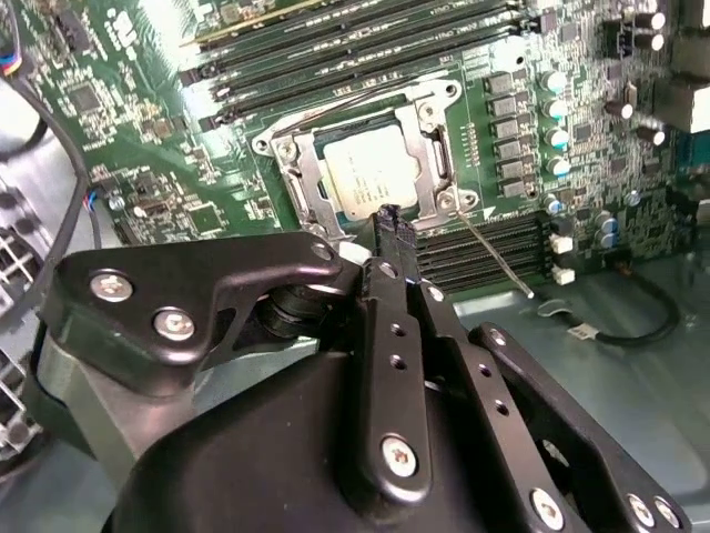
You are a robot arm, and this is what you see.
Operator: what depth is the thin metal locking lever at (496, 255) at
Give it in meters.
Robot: 0.240 meters
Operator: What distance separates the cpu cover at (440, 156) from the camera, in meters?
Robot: 0.213 meters
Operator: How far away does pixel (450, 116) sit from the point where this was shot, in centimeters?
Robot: 20.8 centimeters
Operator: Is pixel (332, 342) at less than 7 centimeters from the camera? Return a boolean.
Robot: False
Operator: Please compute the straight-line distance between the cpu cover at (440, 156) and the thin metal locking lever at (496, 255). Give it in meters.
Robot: 0.066 meters
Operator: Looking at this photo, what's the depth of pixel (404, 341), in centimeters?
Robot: 9.2 centimeters
